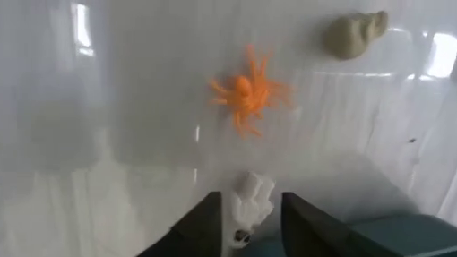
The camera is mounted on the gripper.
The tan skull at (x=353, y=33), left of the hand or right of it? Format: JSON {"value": "right"}
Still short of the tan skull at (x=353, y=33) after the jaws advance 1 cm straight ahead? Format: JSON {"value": true}
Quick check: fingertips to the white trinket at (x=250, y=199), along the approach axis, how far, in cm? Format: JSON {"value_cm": 2.4}
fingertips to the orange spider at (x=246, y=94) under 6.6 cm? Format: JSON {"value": true}
